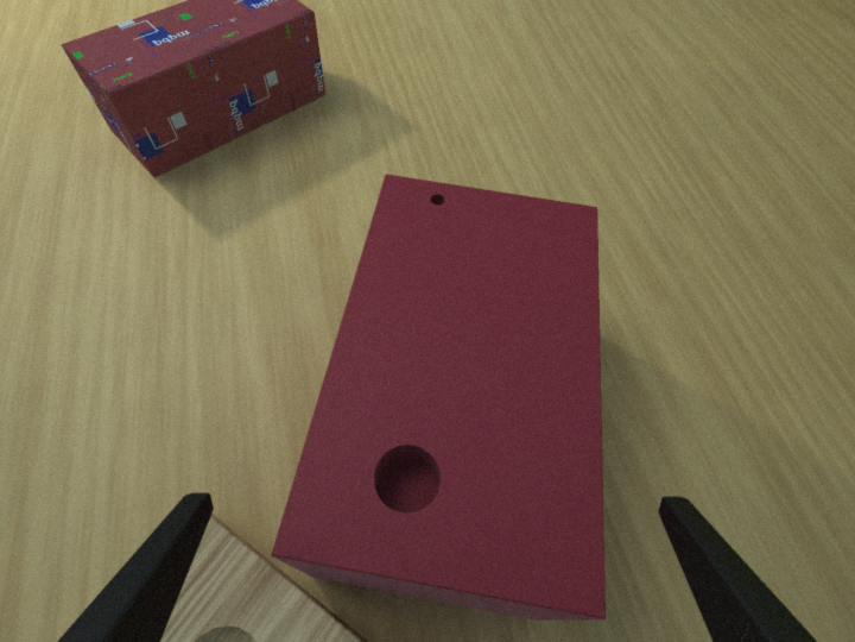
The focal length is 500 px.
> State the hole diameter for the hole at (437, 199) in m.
0.006 m
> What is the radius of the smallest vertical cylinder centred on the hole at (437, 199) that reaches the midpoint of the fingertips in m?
0.125 m
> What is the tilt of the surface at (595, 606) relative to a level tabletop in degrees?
0°
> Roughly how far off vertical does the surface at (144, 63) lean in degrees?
90°
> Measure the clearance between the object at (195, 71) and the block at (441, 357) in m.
0.152 m
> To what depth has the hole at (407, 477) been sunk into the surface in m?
0.015 m
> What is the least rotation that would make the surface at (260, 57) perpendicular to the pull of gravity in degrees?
90°
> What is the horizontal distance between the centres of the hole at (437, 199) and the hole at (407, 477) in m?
0.112 m
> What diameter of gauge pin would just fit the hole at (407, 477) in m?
0.019 m
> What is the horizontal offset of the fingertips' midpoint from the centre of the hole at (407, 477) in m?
0.015 m
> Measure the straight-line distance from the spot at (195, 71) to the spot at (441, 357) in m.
0.234 m
